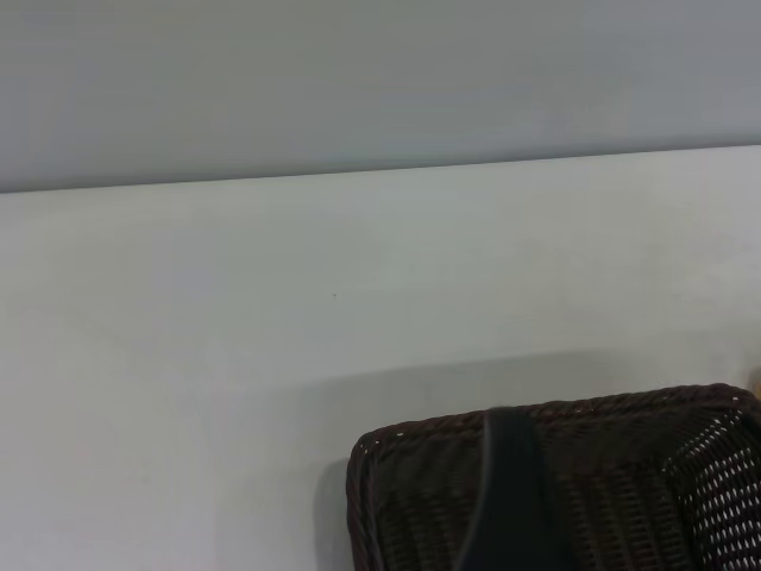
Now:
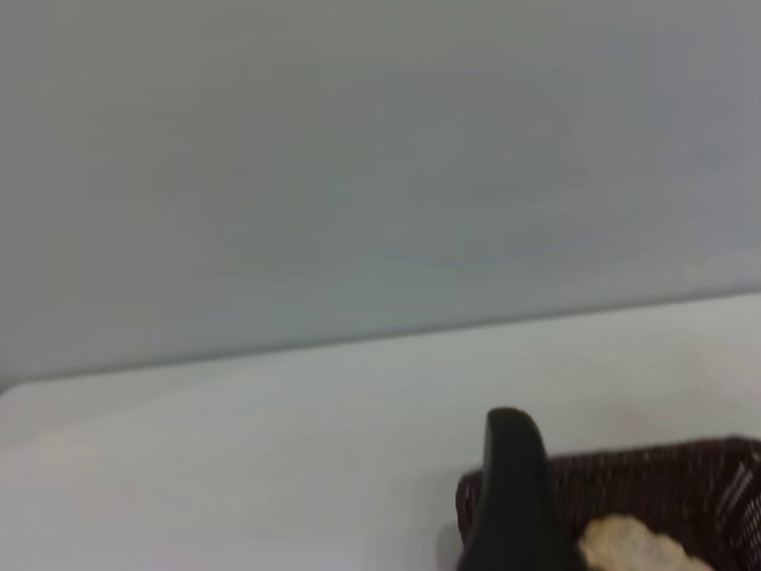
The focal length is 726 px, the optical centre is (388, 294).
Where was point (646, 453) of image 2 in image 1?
[607, 401]
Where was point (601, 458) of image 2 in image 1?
[546, 406]
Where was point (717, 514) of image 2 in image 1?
[665, 458]
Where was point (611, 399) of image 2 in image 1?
[553, 285]
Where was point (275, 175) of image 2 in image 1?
out of view
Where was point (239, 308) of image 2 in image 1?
[49, 120]
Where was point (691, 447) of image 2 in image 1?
[659, 394]
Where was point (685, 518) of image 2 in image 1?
[626, 459]
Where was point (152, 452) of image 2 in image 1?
out of view
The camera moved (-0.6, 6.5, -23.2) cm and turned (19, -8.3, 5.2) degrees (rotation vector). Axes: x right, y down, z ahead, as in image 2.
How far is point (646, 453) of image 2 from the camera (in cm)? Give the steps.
In image 1: (607, 401)
Lens distortion: small
Without the rotation = (607, 401) rotated by (-19, 8.3, -5.2) degrees = (784, 655)
Shift in y = 655 − 453 = 202 px
Pixels from centre = 655 − 294 = 361 px
Depth = (focal length × move down − pixels from centre × move ahead) ÷ shift = (726 × 6.5 − 361 × (-23.2)) ÷ 202 = (4719 − (-8375.2)) ÷ 202 = 13094.2 ÷ 202 = 64.8 cm
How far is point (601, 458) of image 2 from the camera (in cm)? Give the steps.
In image 1: (546, 406)
Lens distortion: small
Without the rotation = (546, 406) rotated by (-19, 8.3, -5.2) degrees = (711, 665)
Shift in y = 665 − 458 = 207 px
Pixels from centre = 665 − 294 = 371 px
Depth = (focal length × move down − pixels from centre × move ahead) ÷ shift = (726 × 6.5 − 371 × (-23.2)) ÷ 207 = (4719 − (-8607.2)) ÷ 207 = 13326.2 ÷ 207 = 64.4 cm
